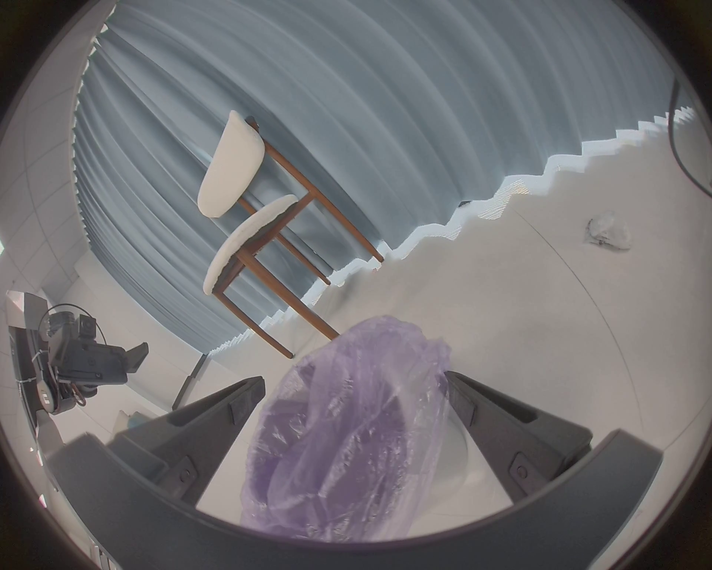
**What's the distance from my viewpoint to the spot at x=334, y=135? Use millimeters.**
Estimated at 534mm.

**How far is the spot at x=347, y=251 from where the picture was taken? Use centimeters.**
91cm.

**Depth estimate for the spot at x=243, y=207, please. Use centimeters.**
75cm.

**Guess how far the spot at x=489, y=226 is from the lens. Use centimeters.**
50cm, roughly.

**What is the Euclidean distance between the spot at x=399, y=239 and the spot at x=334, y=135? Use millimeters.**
My estimate is 443mm.

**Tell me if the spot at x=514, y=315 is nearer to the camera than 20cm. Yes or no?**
no

